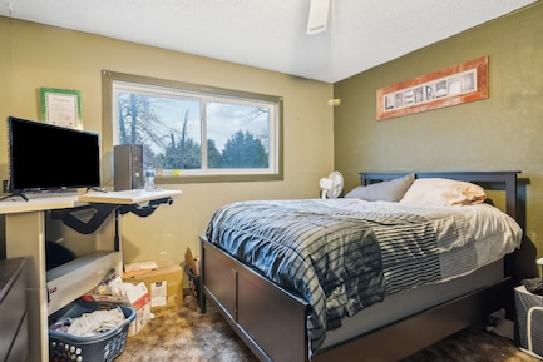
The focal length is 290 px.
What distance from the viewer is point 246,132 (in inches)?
134

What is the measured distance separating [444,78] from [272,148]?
1.89 metres

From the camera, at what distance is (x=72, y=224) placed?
185 centimetres

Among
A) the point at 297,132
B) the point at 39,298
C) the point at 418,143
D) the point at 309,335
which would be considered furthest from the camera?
the point at 297,132

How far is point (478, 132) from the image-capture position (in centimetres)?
259

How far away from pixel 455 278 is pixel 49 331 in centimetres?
244

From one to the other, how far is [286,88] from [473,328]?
9.54 ft

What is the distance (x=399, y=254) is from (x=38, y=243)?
1909 mm

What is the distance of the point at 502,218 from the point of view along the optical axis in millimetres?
2153

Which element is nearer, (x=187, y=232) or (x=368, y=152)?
(x=187, y=232)

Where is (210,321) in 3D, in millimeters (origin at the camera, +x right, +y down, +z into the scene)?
(-488, 1096, 2256)

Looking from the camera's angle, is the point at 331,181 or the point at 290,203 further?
the point at 331,181

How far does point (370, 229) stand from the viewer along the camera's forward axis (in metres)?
1.50

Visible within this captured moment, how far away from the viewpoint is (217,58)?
301cm

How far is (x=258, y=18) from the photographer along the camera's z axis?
2.25 meters

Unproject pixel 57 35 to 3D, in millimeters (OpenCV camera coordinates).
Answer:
(-1783, -1208, 2281)

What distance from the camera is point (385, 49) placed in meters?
2.93

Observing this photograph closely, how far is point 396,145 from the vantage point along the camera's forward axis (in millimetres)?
3240

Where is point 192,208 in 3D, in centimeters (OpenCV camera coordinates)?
(-82, 28, 293)

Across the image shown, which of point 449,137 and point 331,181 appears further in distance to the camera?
point 331,181

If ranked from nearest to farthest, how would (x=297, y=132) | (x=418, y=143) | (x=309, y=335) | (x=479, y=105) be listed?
(x=309, y=335) < (x=479, y=105) < (x=418, y=143) < (x=297, y=132)

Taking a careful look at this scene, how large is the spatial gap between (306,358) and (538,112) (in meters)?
2.48

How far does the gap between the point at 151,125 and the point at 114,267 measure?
1366mm
